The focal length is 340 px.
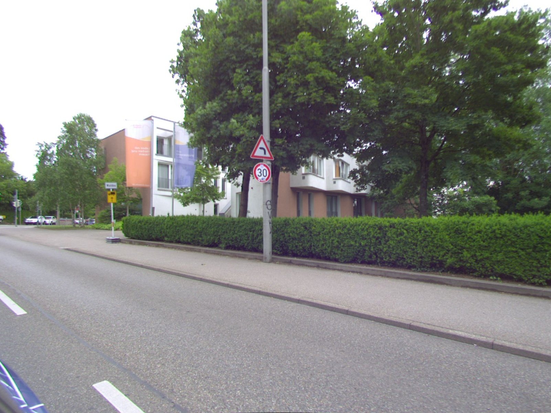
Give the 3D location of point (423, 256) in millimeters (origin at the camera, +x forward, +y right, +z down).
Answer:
(7914, 3438, 1139)

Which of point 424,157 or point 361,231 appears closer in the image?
point 361,231

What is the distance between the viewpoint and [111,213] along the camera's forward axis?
31.2 metres

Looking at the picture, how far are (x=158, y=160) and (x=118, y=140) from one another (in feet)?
25.5

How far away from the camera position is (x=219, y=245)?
44.5 feet

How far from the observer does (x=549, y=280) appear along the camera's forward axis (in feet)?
20.9

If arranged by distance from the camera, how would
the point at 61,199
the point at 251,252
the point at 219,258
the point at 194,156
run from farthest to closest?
the point at 61,199
the point at 194,156
the point at 251,252
the point at 219,258

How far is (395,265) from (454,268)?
54.8 inches

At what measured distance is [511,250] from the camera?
21.9 feet

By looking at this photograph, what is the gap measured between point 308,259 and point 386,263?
2.47 meters

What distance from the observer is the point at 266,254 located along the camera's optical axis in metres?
11.6

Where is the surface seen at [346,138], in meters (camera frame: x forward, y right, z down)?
(12.65, 2.65, -2.45)

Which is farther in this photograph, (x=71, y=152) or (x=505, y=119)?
(x=71, y=152)

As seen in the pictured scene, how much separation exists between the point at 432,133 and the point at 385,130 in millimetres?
2586

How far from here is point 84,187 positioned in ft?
115

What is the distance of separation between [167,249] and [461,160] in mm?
12066

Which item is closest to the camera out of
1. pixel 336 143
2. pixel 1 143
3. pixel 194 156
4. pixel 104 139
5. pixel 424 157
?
pixel 336 143

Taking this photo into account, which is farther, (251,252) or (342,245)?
(251,252)

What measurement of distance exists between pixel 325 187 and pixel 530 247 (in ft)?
76.6

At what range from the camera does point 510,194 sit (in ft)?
101

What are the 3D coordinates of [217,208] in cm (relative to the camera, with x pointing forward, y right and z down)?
(5164, -862, 22)

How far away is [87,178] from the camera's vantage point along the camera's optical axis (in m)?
33.8

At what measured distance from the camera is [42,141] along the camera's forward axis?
113 feet
